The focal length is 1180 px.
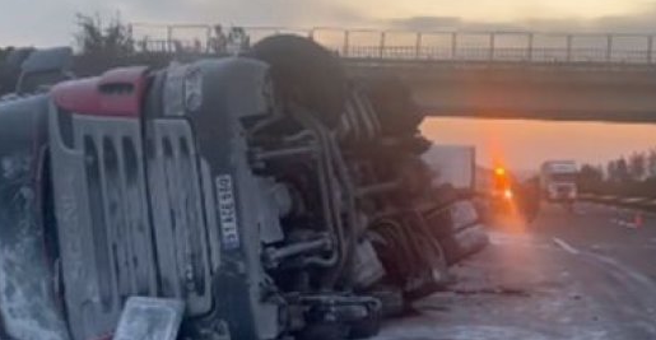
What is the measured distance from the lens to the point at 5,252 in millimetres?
8564

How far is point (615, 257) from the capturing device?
18.6 m

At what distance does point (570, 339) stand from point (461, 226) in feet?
11.1

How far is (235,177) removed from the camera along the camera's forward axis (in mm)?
7673

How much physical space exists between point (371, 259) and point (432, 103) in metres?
39.2

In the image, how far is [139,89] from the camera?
8.03m

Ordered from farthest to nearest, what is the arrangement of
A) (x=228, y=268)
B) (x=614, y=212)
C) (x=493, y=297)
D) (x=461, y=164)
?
(x=614, y=212) → (x=461, y=164) → (x=493, y=297) → (x=228, y=268)

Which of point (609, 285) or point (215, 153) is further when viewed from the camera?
point (609, 285)

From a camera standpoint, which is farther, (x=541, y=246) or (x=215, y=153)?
(x=541, y=246)

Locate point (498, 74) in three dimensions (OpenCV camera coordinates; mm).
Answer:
(6996, -3916, 48167)

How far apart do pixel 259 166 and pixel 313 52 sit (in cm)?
155

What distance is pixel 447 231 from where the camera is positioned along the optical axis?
1233 centimetres

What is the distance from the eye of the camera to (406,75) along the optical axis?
4777 centimetres

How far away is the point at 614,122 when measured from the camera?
178ft

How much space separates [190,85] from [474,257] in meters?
10.5

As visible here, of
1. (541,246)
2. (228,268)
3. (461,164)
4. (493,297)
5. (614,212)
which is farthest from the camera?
(614,212)

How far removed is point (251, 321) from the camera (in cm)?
760

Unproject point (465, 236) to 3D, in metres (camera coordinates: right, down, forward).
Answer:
(1.49, 0.72, 12.72)

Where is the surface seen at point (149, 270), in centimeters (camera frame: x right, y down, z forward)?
(-119, 67, 788)

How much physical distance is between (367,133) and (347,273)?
190 centimetres

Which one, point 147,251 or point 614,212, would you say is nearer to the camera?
point 147,251

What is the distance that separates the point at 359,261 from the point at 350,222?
432 millimetres

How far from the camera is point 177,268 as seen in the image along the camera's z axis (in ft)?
25.5
